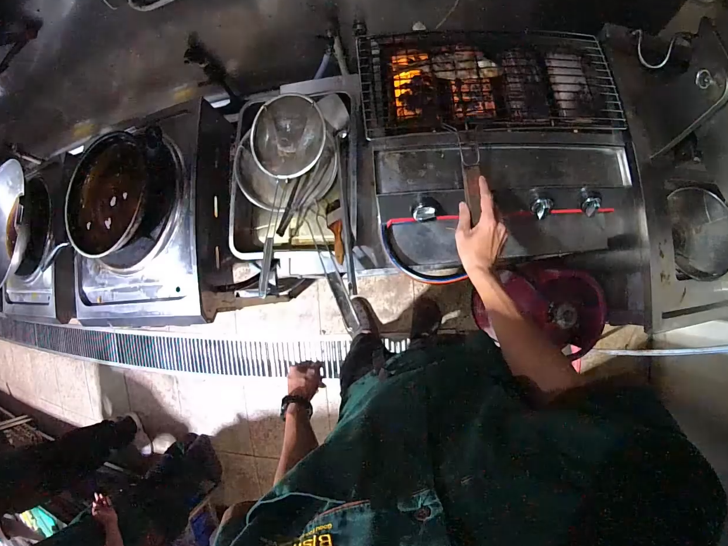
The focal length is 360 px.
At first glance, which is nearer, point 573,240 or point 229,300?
point 573,240

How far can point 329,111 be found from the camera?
825 millimetres

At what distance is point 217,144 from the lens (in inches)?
36.18

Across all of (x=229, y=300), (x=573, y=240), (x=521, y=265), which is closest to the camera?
(x=573, y=240)

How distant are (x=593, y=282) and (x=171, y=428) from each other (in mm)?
1864

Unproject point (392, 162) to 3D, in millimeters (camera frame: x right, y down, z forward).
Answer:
(52, -204, 648)

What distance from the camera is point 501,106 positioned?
60.6cm

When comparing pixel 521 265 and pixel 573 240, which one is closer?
pixel 573 240

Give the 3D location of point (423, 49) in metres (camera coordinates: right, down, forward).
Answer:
(0.115, -0.452, 0.621)

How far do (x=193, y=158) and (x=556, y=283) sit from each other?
970mm

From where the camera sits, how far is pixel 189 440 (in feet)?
4.601

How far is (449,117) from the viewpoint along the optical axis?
0.611m

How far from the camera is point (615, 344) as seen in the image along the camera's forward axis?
1.301 metres

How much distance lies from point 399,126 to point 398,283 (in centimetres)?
86.9

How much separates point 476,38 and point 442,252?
488 millimetres

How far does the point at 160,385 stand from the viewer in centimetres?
154.6

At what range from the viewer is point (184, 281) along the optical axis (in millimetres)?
805

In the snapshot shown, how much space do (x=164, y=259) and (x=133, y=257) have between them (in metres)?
0.097

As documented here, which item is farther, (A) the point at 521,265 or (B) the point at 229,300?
(B) the point at 229,300

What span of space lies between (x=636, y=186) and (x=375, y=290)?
1.048 meters

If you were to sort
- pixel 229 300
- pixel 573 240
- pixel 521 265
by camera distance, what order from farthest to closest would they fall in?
1. pixel 229 300
2. pixel 521 265
3. pixel 573 240

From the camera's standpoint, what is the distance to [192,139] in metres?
0.809

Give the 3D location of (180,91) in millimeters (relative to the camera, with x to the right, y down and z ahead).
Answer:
(-720, -682, 1122)
